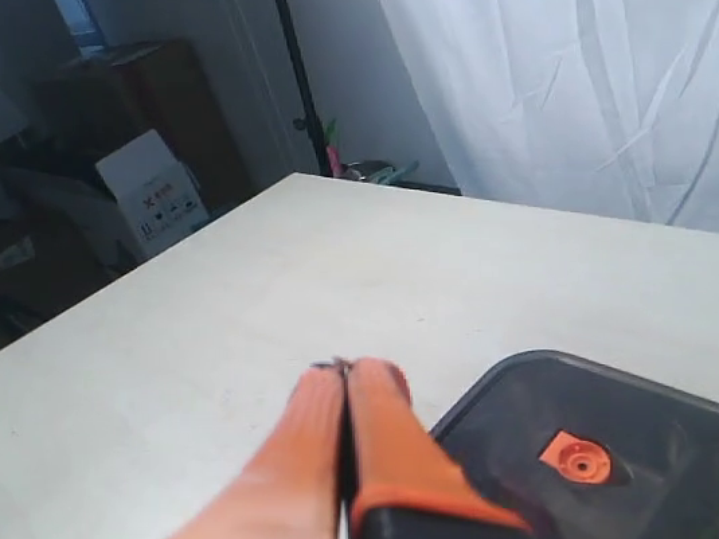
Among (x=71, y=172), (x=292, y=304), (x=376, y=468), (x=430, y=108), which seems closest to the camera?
(x=376, y=468)

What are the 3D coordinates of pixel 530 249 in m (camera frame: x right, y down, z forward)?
(0.185, -0.022, 0.722)

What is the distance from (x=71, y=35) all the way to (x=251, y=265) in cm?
200.5

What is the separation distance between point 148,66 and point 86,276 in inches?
25.30

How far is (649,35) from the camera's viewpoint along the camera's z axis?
2.329 feet

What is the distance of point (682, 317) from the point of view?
22.41 inches

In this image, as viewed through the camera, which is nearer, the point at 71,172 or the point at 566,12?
the point at 566,12

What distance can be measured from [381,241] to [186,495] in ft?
1.281

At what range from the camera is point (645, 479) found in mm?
382

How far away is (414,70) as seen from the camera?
1020 millimetres

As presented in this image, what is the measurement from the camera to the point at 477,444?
0.435m

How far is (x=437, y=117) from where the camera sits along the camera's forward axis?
3.407 ft

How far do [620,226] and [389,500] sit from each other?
69.9 cm

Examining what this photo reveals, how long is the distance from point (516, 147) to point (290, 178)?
0.383 metres

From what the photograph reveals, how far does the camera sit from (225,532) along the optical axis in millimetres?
68

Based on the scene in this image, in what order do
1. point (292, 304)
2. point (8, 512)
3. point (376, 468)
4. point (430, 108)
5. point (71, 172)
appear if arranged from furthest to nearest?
point (71, 172)
point (430, 108)
point (292, 304)
point (8, 512)
point (376, 468)

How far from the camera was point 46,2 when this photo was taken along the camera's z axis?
237.3 cm

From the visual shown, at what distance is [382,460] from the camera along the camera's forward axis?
0.084m

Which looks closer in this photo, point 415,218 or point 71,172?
point 415,218

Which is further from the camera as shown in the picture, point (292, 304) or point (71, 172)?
point (71, 172)

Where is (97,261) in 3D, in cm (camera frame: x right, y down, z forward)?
(-79.0, -2.5, 199.6)

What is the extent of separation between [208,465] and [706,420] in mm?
383

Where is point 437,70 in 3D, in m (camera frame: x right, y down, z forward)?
(0.117, -0.298, 0.980)
